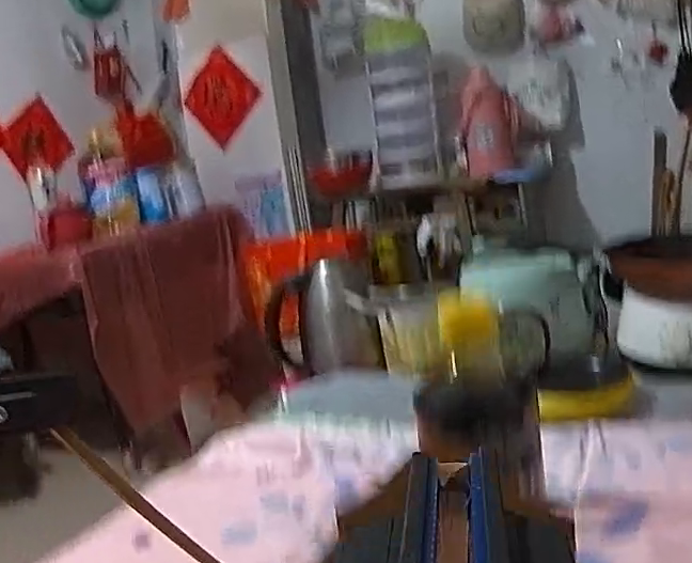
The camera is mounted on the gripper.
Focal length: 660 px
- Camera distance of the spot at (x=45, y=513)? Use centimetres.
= 184.6
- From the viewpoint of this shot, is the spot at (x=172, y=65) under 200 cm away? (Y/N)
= N
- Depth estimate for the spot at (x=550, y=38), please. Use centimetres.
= 233.4
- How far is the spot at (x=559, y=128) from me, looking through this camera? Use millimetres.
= 2323
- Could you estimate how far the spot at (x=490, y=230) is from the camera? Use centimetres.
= 227.6
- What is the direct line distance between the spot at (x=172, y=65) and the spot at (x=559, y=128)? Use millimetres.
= 1929
